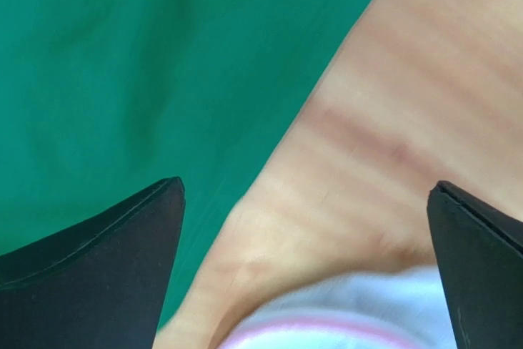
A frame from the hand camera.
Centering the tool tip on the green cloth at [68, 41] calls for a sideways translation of 0.109 metres left.
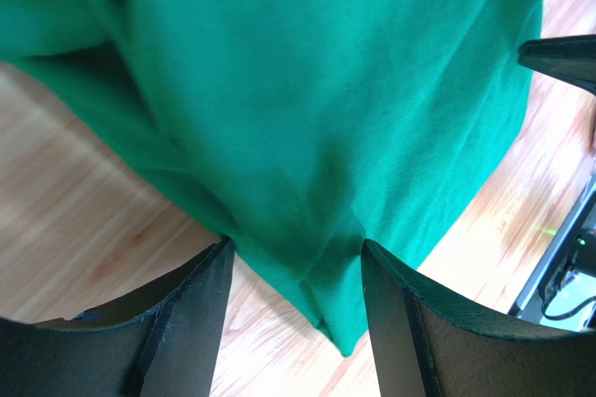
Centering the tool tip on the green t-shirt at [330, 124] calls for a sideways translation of 0.011 metres right.
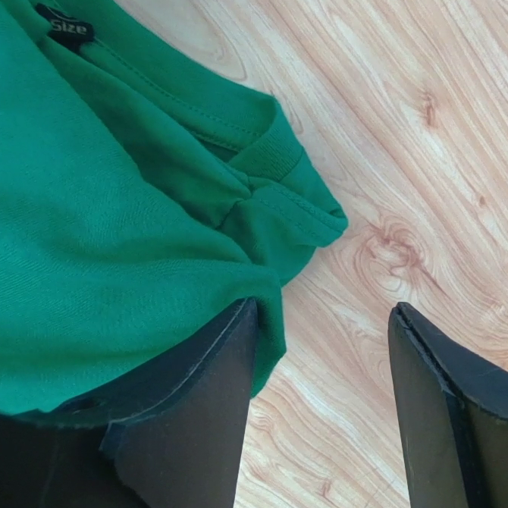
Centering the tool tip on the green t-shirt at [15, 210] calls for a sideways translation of 0.092 metres left.
